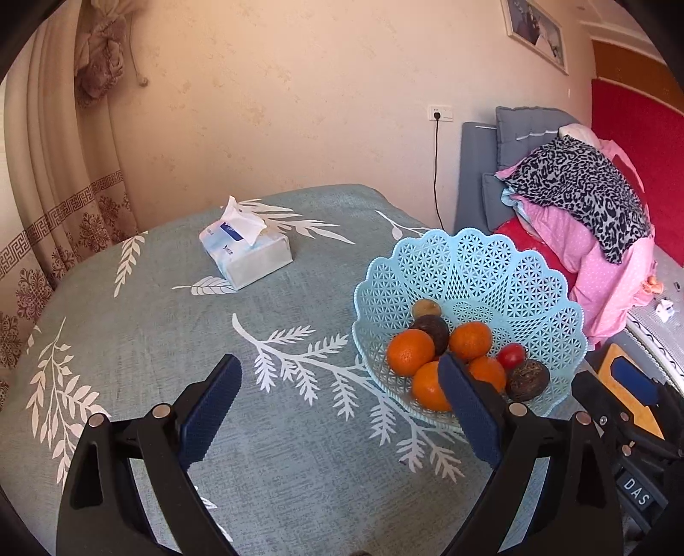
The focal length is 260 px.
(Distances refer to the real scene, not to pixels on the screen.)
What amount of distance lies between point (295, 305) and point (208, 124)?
0.96 metres

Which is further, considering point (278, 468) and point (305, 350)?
point (305, 350)

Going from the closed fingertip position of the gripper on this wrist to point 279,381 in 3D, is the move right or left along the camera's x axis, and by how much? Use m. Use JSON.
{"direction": "left", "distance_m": 0.052}

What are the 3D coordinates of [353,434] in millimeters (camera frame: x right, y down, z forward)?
(11, 115, 177)

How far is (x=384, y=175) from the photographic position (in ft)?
3.99

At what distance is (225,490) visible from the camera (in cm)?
13.7

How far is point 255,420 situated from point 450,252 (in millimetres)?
256

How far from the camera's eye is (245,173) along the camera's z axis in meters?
0.98

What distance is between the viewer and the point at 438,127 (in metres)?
1.15

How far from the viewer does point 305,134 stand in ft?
3.23

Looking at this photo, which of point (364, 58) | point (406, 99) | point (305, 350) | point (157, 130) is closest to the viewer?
point (305, 350)

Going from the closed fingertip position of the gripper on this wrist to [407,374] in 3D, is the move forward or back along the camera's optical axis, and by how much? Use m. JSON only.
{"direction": "forward", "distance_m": 0.055}

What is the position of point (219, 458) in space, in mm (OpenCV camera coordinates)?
(-95, 139, 158)

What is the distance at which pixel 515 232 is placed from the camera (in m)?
1.14

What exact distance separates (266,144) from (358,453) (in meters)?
1.09

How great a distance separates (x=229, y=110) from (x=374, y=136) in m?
0.65

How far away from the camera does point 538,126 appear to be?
1.04m

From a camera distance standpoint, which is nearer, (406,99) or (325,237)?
(325,237)

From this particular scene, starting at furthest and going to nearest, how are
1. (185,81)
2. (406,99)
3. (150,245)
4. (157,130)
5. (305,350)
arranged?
1. (406,99)
2. (157,130)
3. (185,81)
4. (150,245)
5. (305,350)

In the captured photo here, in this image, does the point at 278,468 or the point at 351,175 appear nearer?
the point at 278,468

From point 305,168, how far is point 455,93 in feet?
3.11

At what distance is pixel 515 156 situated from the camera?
43.66 inches

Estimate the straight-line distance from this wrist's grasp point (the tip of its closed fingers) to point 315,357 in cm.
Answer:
11.3

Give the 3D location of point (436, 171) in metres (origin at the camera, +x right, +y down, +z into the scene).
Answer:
(0.538, -0.615, 1.297)

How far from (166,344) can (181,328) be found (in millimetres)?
28

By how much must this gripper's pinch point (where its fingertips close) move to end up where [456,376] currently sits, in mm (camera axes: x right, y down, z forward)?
(47, 3, -38)

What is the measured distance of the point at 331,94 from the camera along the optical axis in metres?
0.92
